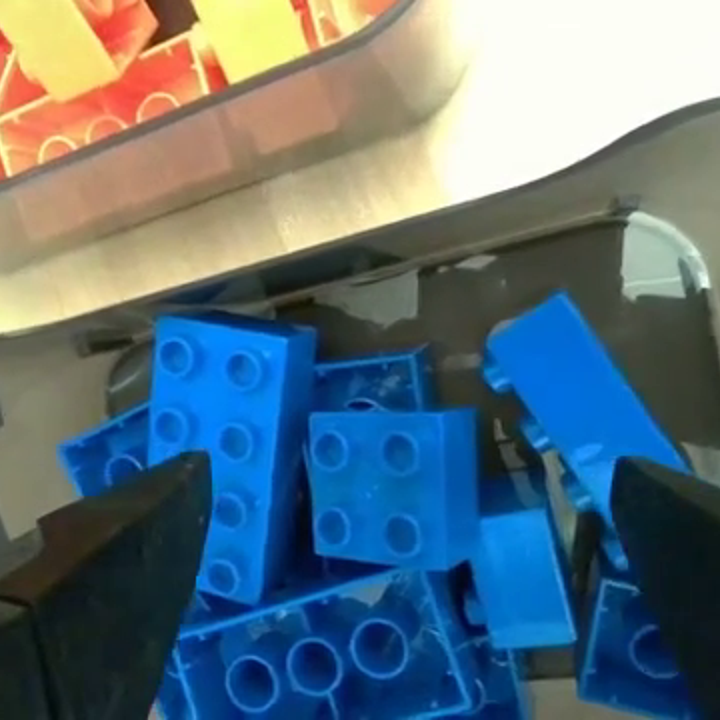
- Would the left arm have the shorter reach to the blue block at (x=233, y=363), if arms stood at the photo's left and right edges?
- Yes.
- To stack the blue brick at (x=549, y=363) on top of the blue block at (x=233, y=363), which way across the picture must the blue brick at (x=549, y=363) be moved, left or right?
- Left.
